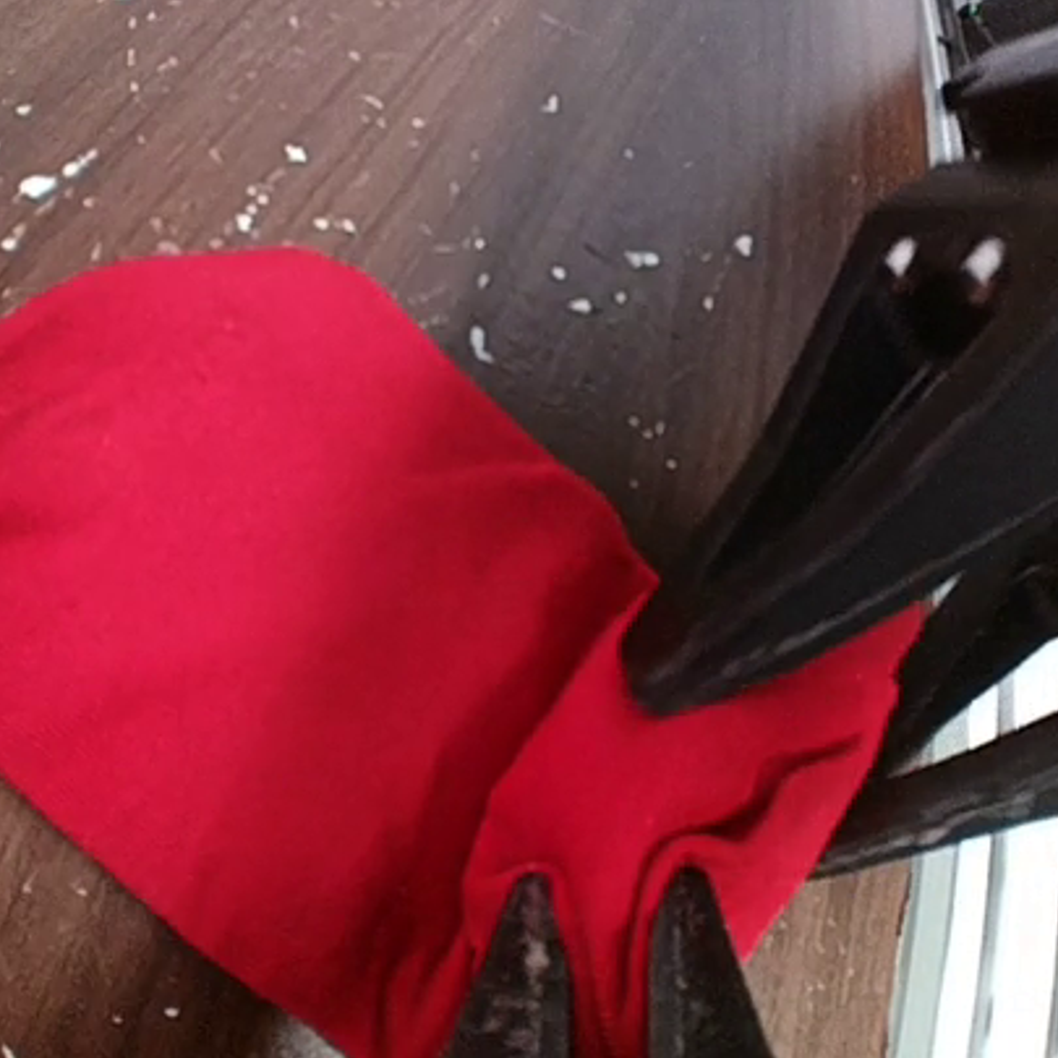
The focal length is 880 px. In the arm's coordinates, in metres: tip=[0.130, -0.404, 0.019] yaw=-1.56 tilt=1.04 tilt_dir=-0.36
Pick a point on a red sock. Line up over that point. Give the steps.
Red sock: at (212, 557)
Going straight down, the gripper lands at: (540, 904)
Offset right in the picture ~ -0.049 m
Offset up in the picture ~ 0.039 m
Picture right, in the arm's axes = (cos(yaw), sin(yaw)) = (cos(-1.56), sin(-1.56)) = (0.011, -1.000)
Picture up, in the arm's axes = (-sin(yaw), cos(yaw)) = (1.000, 0.011)
Move = offset right * picture right + offset up * picture up = -0.049 * (0.011, -1.000) + 0.039 * (1.000, 0.011) = (0.038, 0.049) m
Target = tip + move = (0.130, -0.404) + (0.038, 0.049) = (0.168, -0.355) m
Distance to move = sqrt(0.038**2 + 0.049**2) = 0.062 m
Already lined up (within 0.02 m)? 0.062 >= 0.02, so no
